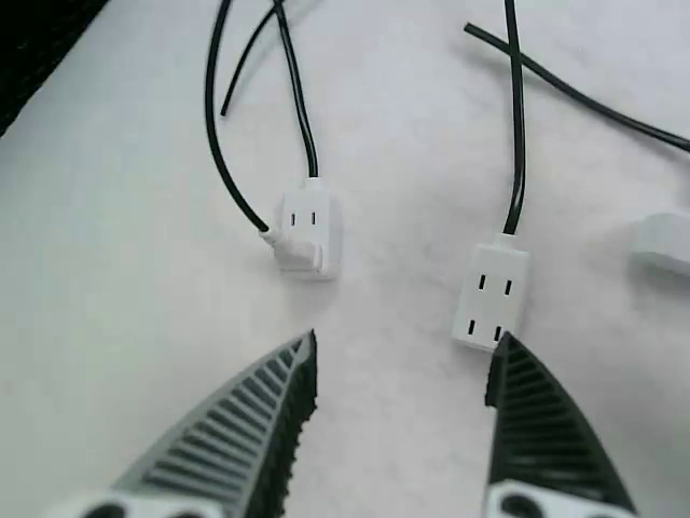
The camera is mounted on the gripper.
What would you say the width of the white plug at pixel (x=494, y=285) is? -> 2.9 centimeters
Depth to the white plug at pixel (x=494, y=285), please. -> 23.5 centimeters
From the image, estimate how long the white plug at pixel (x=494, y=285) really is. -> 5.7 centimeters
Along the viewing direction, how far away is the white corded block at pixel (x=662, y=245)? -> 20.9 centimeters
